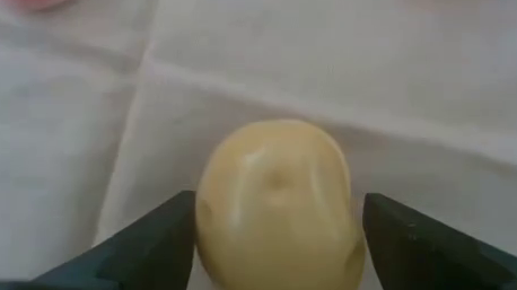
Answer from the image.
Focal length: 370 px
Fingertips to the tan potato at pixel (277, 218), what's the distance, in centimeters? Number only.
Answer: 2.3
